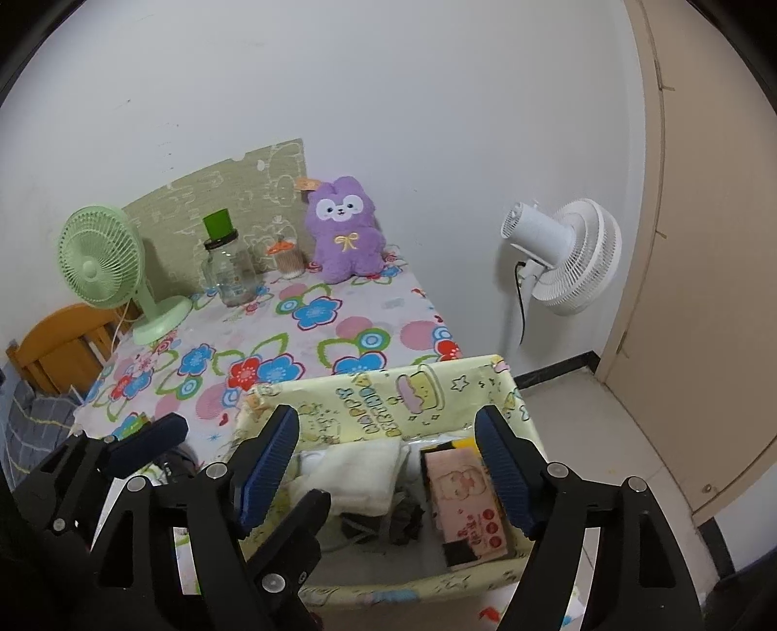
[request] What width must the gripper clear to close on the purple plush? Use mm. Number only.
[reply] 120
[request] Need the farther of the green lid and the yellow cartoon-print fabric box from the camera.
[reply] green lid
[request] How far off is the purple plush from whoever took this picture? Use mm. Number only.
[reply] 529
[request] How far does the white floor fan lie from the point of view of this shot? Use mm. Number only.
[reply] 540
